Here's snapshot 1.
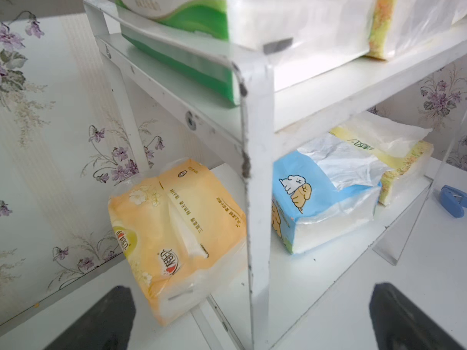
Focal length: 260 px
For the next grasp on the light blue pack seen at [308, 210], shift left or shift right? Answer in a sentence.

I'm going with right.

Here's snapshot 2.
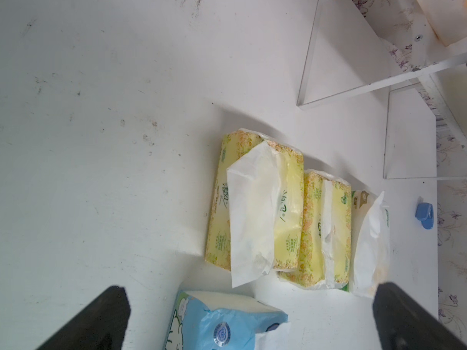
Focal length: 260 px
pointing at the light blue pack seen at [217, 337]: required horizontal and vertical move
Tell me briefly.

About 2.8 centimeters to the left and 12.4 centimeters down.

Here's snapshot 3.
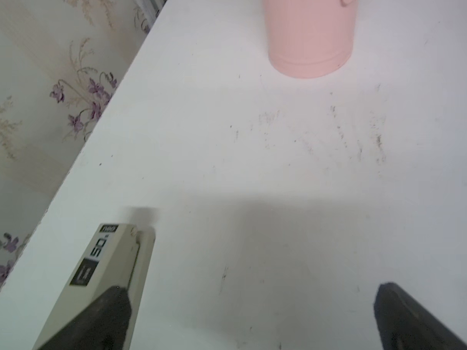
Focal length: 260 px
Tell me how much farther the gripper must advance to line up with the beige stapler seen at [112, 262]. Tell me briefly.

Close to 5.9 centimeters.

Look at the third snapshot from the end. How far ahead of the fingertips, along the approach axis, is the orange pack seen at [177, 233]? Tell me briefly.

Around 10.9 centimeters forward.

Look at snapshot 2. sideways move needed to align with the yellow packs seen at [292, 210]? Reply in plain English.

Roughly 4.2 centimeters to the right for the yellow packs seen at [292, 210].

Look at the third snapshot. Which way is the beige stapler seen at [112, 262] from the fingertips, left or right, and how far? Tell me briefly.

Roughly 9.3 centimeters to the left.

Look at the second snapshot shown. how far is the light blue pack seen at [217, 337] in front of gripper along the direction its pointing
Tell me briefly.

About 5.5 centimeters.

